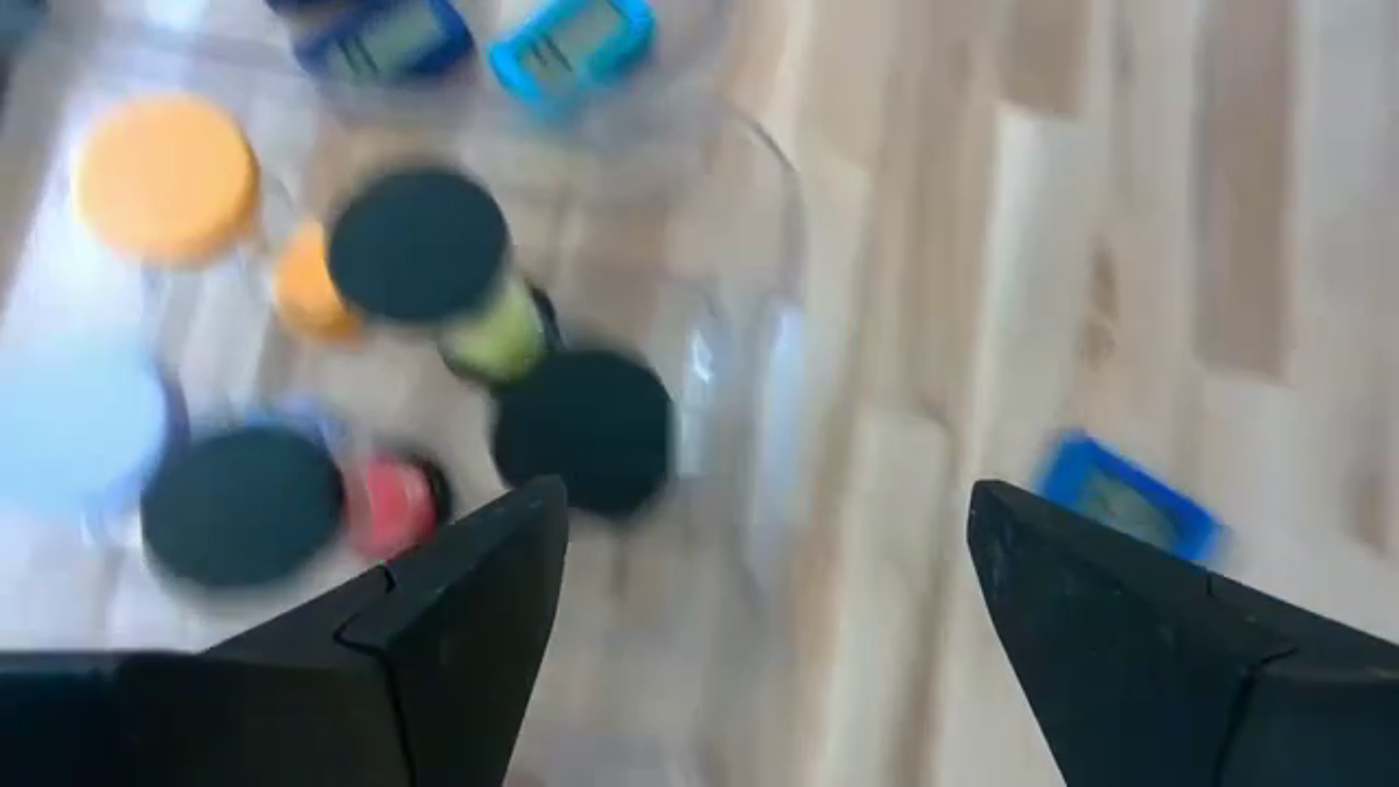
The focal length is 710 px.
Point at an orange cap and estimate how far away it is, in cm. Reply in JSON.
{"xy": [165, 167], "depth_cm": 17.9}
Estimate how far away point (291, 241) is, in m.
0.280
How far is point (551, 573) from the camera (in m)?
0.098
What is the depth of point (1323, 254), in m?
0.305
